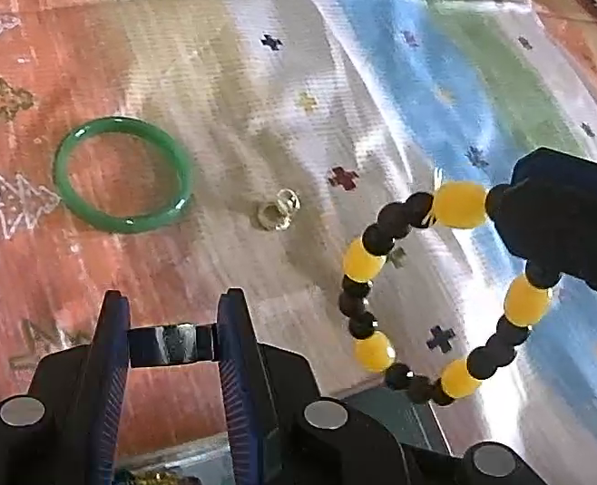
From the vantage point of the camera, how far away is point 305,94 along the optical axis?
0.365m

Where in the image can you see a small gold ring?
(278, 208)

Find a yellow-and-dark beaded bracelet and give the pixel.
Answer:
(436, 291)

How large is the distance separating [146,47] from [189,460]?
0.250 meters

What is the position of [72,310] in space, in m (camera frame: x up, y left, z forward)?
(-0.033, 0.102, 0.241)

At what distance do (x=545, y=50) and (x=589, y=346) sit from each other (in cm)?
35.8

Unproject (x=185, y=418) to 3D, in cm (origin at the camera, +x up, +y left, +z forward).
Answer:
(-8.0, 4.8, 24.0)

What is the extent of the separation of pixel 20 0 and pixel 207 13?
5.22 inches

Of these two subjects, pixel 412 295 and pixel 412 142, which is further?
pixel 412 142

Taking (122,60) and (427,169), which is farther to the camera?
(427,169)

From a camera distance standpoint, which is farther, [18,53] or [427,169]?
[427,169]

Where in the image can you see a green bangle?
[122, 184]

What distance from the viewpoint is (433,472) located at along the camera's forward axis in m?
0.078

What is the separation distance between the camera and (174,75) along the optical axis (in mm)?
331

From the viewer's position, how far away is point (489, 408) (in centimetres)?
29.1

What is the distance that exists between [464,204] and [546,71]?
502 millimetres

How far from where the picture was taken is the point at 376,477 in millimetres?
72

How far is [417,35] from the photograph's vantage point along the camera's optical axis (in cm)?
46.0

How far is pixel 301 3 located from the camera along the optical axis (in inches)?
16.26

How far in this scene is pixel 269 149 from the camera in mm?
334
